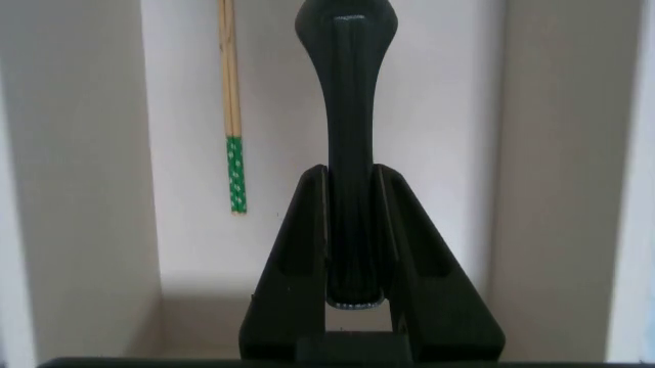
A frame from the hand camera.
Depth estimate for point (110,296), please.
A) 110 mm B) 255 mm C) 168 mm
B)
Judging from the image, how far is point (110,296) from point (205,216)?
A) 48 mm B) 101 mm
B)
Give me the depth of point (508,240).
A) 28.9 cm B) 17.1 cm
A)
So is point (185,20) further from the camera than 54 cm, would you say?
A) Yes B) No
B)
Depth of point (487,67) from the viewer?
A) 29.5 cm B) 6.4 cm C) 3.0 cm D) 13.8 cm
A)
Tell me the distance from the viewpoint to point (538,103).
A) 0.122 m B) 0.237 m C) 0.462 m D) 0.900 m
B)
